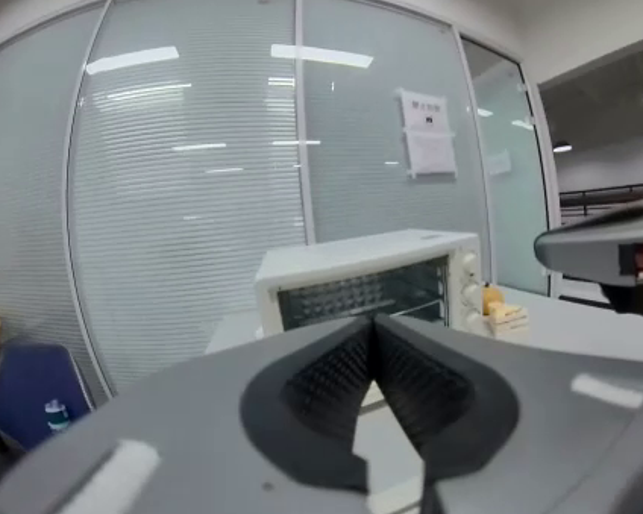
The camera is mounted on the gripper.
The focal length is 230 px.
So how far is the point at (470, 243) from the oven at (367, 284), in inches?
12
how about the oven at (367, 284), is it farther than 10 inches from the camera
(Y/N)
Y
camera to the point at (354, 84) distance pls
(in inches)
34
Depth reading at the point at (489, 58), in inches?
41
